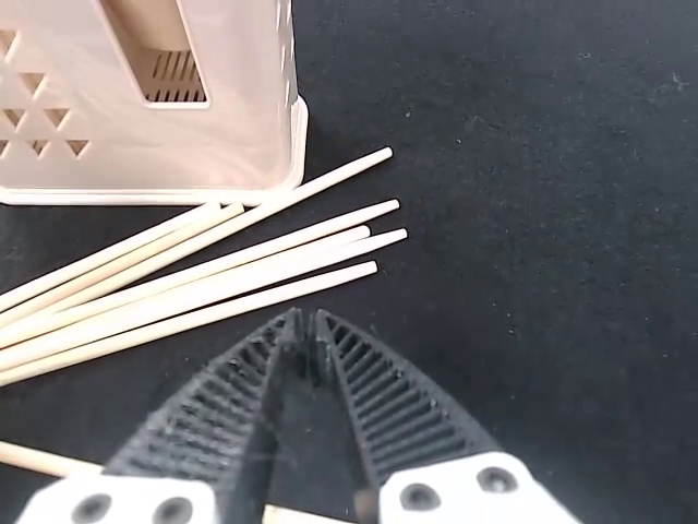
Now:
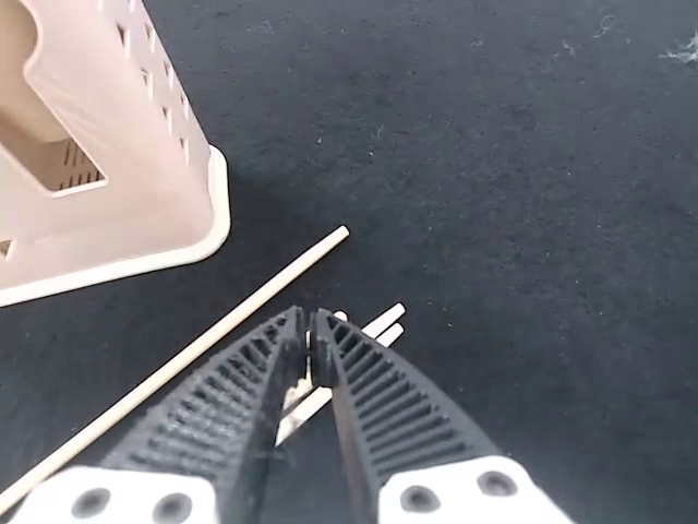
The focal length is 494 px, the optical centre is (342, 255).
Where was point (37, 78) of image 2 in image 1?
out of view
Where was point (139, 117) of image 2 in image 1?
[262, 46]
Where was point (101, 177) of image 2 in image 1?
[202, 99]
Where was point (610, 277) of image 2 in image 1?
[679, 322]
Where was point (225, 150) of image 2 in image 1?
[308, 99]
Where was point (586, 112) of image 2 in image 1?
[683, 152]
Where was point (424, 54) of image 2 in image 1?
[530, 52]
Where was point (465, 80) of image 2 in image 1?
[567, 88]
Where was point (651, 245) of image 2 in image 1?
out of view
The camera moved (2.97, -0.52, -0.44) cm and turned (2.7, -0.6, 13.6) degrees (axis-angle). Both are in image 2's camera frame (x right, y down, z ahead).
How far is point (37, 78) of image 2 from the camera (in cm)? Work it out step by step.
Match in image 1: out of view, so can't triangulate
Depth by eye ≈ 13.9 cm
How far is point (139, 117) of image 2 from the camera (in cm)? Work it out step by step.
Match in image 1: (262, 46)
Lens distortion: small
Without the rotation = (262, 46) rotated by (-2.7, 0.6, -13.6) degrees = (225, 97)
Disparity in x = 225 - 139 = 86 px
Pixels from centre = 225 - 342 = -117 px
Depth = (focal length * move right - pixels from centre * move ahead) / disparity = (494 * 2.97 - (-117) * (-0.44)) / 86 = (1467.18 - 51.48) / 86 = 1415.7 / 86 = 16.5 cm
